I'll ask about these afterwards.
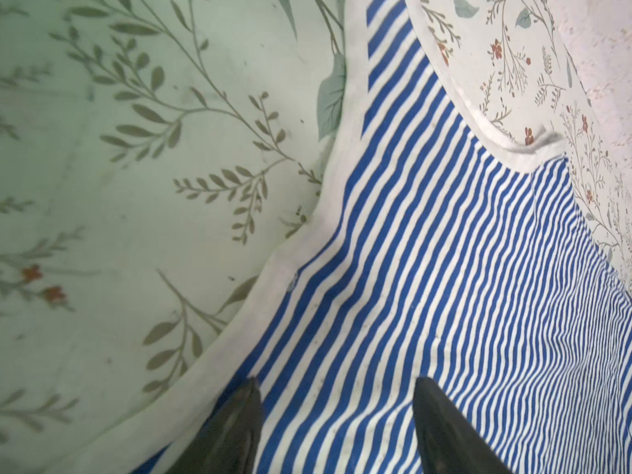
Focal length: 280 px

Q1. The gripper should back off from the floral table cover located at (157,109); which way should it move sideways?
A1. right

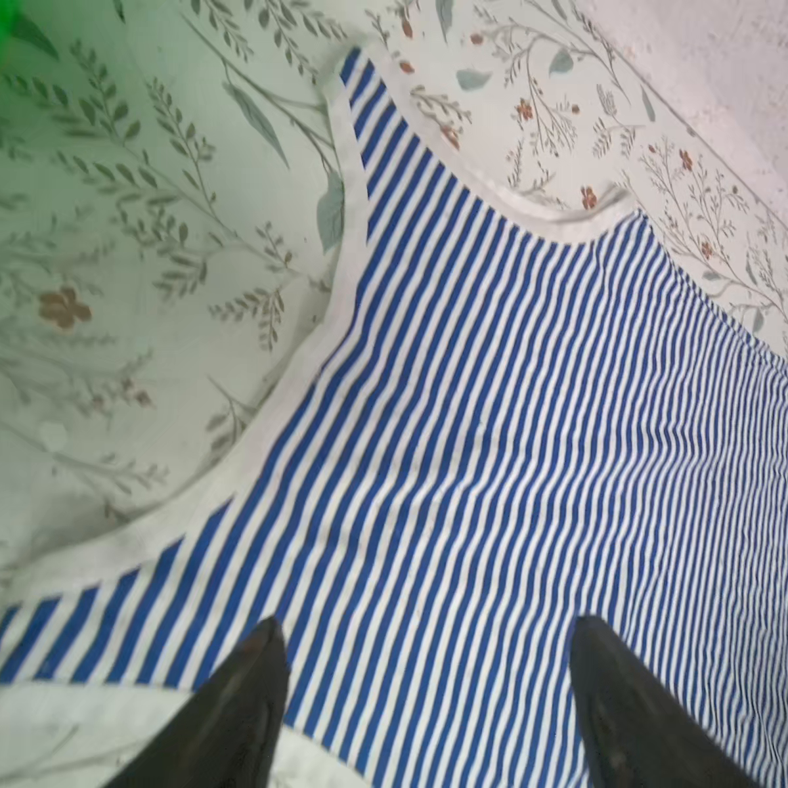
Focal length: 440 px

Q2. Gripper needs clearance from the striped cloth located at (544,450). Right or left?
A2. left

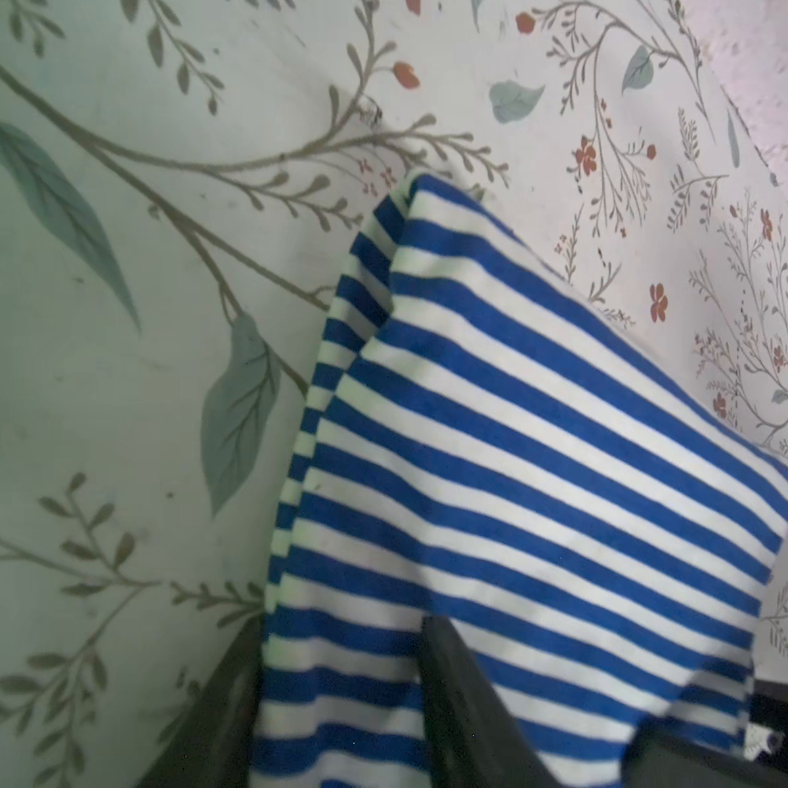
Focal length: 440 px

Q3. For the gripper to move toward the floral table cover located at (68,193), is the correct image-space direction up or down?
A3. up

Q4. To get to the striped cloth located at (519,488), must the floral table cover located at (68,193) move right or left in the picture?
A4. right

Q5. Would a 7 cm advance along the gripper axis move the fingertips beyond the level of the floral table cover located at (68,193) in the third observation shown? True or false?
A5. true

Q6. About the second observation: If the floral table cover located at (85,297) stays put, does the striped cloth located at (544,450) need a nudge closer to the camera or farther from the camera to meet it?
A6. closer

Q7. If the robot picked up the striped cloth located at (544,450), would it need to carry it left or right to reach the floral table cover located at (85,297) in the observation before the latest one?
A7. left

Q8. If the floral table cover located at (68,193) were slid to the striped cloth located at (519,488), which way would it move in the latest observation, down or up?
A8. down

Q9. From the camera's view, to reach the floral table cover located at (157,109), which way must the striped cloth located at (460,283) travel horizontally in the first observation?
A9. left

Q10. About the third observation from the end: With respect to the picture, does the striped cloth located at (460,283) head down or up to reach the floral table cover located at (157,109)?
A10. up

